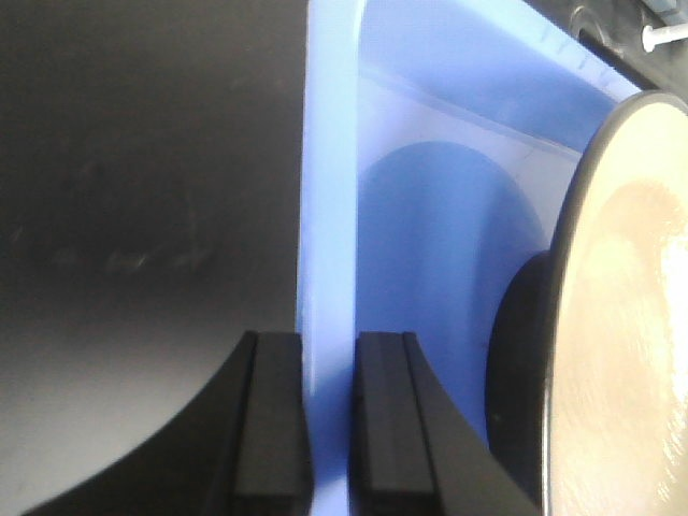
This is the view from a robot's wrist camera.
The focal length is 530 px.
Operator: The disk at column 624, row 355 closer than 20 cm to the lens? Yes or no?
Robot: no
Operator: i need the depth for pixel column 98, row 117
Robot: 32.1 cm, roughly.
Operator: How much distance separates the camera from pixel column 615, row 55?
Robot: Somewhere near 83.9 cm.
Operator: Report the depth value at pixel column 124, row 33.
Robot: 33.2 cm from the camera.
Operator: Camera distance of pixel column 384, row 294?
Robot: Close to 20.0 cm.
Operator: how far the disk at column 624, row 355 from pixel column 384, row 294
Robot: Straight line: 11.9 cm.
